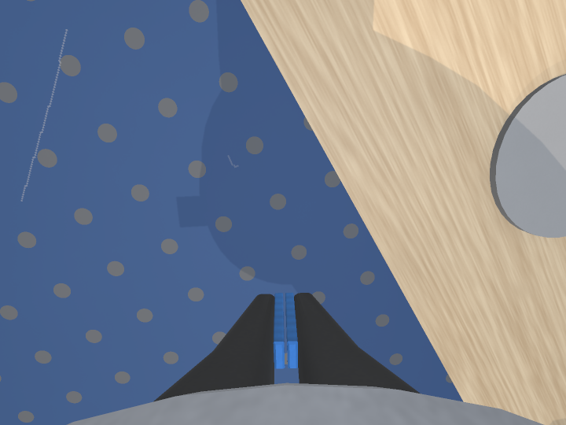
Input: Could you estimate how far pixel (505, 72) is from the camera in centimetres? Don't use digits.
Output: fourteen centimetres
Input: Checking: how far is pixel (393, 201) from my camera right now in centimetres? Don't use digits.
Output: fifteen centimetres
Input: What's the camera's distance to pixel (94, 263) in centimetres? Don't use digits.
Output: fourteen centimetres
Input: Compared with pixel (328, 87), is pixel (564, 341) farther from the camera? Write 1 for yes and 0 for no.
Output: 1
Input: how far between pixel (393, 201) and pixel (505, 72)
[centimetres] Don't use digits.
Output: eight centimetres
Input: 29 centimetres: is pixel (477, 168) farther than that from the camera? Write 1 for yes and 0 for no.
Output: 0
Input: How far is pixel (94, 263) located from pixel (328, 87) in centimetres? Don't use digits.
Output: fifteen centimetres
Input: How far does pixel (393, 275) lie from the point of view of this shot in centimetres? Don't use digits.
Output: sixteen centimetres
